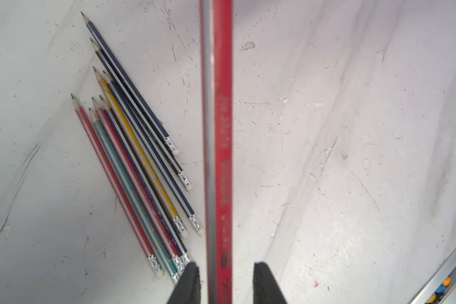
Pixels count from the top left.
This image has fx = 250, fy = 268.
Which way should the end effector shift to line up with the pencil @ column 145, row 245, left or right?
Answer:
left
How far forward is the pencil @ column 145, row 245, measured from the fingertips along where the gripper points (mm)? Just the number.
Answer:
97
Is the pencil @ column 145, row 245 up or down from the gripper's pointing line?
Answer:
down
